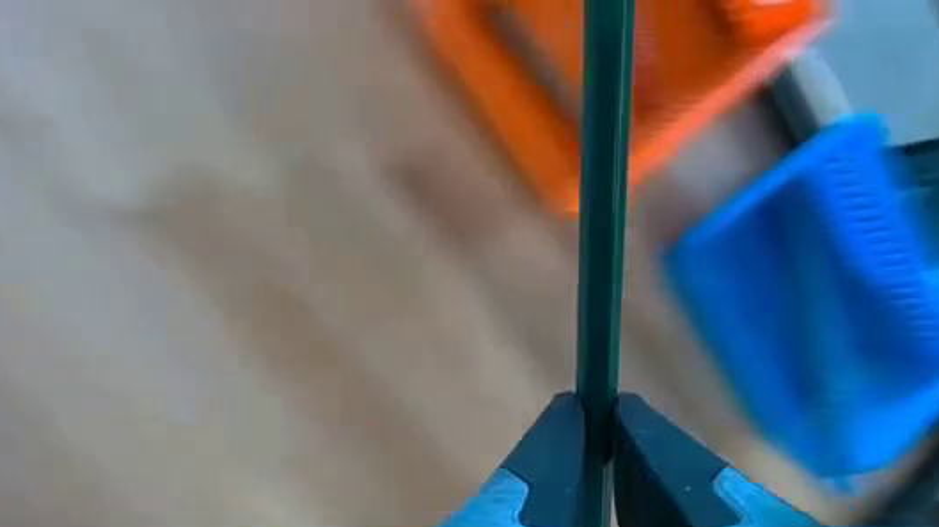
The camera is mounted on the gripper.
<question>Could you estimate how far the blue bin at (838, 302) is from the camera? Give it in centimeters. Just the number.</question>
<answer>32.9</answer>
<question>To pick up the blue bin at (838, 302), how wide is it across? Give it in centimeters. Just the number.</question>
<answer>12.2</answer>
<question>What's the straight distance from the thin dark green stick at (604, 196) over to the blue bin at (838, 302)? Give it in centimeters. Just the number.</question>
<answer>28.8</answer>
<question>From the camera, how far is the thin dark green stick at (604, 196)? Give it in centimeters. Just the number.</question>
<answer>8.8</answer>
